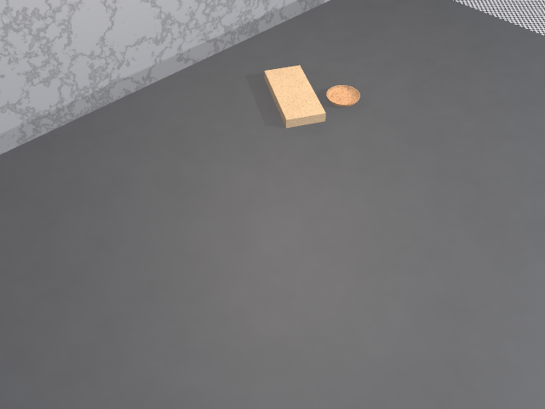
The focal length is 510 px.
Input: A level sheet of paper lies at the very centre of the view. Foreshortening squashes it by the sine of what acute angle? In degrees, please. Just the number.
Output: 47
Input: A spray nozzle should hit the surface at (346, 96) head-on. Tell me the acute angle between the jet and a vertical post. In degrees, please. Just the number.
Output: 0
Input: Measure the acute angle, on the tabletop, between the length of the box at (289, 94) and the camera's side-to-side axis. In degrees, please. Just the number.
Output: 75
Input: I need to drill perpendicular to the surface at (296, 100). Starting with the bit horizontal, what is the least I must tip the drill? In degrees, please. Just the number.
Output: 90
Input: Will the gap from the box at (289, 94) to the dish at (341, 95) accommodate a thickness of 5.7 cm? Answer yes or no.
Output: no
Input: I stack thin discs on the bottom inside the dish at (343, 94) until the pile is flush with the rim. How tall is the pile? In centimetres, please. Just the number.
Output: 0.9
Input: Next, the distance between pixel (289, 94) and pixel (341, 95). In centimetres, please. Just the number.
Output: 12.3
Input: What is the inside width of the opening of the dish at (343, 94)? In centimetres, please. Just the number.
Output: 7.3
